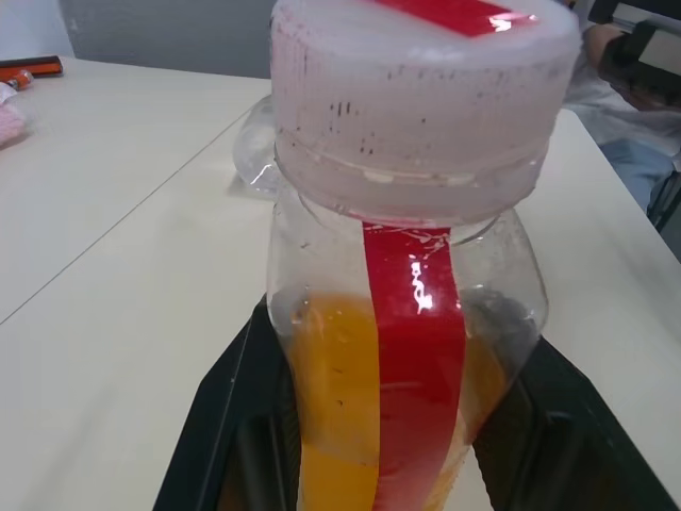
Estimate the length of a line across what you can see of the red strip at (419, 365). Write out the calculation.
Real span ~ 1.1 cm
Edges: (380, 367), (462, 364)
Span in the image = sqrt((462 - 380)**2 + (367 - 364)**2) = 82 px
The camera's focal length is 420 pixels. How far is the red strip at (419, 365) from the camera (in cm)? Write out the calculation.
Distance = focal length * real span / span in the image = 420 * 1.1 / 82 = 5.6 cm
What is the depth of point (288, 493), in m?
0.066
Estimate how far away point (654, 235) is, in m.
0.314
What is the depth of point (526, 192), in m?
0.062
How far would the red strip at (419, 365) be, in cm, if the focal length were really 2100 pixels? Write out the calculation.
Distance = focal length * real span / span in the image = 2100 * 1.1 / 82 = 28.2 cm
